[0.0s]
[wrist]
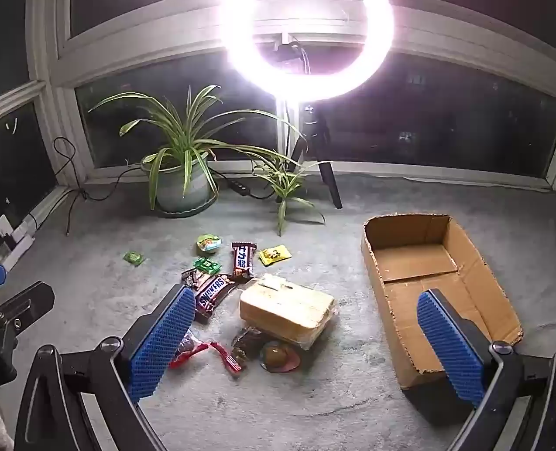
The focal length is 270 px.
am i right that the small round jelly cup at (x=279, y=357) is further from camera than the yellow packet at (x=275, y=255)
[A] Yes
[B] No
[B]
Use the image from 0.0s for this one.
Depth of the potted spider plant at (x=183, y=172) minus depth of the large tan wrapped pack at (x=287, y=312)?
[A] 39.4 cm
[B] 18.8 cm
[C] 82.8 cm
[B]
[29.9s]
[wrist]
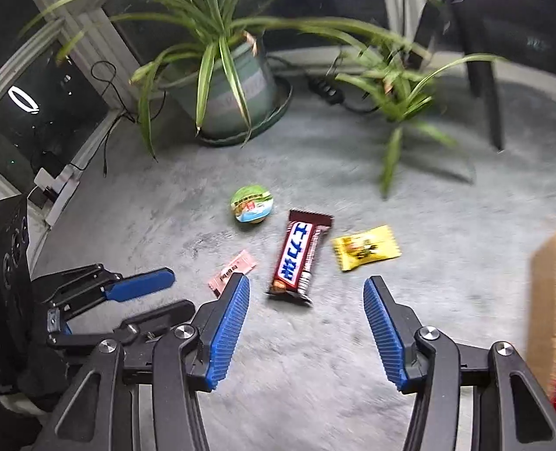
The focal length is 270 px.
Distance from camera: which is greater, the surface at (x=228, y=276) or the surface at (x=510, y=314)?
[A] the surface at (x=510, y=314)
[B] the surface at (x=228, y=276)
[B]
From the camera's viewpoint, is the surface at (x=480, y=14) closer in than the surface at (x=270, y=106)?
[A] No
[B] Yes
[B]
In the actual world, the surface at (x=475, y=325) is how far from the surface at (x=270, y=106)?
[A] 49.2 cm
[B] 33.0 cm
[B]
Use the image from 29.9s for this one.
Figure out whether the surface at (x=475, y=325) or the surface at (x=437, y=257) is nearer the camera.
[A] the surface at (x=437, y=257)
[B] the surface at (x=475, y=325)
[B]
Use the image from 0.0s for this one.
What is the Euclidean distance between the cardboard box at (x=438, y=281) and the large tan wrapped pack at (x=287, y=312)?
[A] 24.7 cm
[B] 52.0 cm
[A]
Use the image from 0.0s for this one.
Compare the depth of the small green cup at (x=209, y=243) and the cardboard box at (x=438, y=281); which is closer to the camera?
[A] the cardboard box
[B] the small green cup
[A]
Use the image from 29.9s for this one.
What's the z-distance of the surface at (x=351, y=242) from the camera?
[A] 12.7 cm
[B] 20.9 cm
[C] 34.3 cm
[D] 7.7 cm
[B]
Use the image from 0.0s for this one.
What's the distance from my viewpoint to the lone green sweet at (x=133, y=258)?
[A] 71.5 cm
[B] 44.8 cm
[B]
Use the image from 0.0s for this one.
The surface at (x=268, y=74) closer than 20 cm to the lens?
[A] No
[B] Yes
[A]
